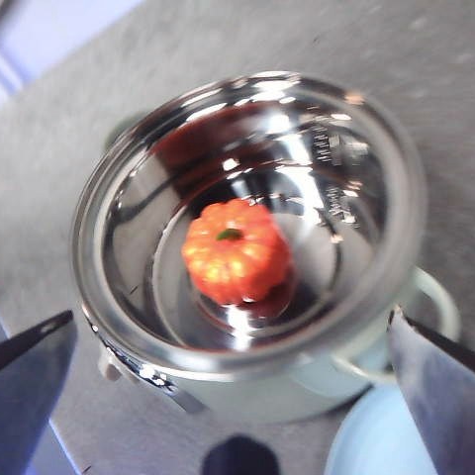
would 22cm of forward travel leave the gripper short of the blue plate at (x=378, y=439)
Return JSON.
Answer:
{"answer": false}
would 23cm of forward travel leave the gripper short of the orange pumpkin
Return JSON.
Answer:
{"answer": false}
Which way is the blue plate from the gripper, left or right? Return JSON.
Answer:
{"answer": "right"}
